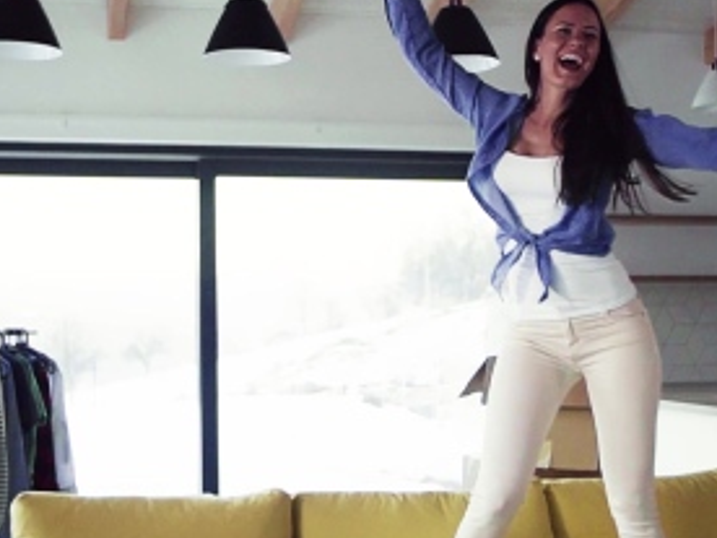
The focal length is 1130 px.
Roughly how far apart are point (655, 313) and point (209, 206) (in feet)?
8.53

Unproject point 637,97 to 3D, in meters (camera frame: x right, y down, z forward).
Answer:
(1.59, -0.97, 6.54)

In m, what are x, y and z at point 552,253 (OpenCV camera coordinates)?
(0.40, -0.03, 2.33)

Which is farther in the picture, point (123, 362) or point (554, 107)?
point (123, 362)

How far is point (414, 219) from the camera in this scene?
647 cm

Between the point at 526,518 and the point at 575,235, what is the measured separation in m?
0.74

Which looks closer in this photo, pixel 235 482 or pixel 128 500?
pixel 128 500

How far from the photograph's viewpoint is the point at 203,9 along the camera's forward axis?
19.5ft

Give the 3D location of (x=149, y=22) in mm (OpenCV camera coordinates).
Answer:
(-1079, -1269, 5886)

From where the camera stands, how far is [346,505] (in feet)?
8.57

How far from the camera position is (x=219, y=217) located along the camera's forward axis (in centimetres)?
613

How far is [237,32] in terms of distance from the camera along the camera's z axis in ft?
14.0

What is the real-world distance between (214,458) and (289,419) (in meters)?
0.46

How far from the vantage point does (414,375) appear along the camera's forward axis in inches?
250

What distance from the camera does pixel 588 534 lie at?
2699mm

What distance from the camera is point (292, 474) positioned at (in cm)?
618

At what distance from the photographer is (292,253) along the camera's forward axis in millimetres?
6226

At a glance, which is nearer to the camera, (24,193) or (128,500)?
(128,500)

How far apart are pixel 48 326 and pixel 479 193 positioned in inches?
157

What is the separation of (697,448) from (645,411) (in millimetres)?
2581

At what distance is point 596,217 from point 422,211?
13.7 feet
